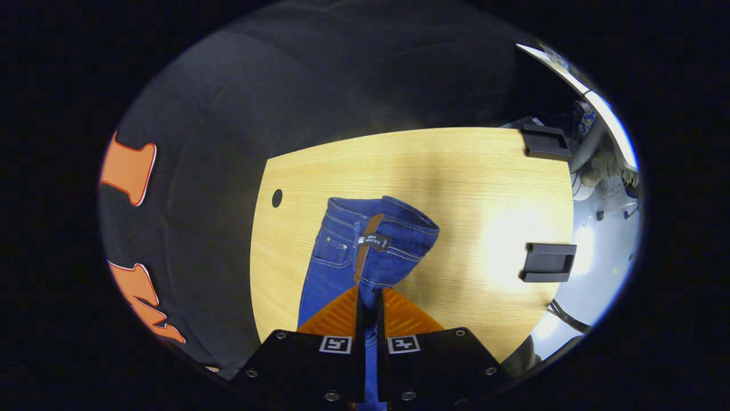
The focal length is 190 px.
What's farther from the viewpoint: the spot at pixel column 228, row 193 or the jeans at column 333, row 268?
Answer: the spot at pixel column 228, row 193
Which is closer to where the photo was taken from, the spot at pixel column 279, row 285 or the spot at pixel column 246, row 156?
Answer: the spot at pixel column 279, row 285
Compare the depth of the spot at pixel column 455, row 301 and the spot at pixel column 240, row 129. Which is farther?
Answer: the spot at pixel column 240, row 129
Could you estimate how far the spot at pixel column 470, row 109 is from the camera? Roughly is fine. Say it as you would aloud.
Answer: twenty-five inches
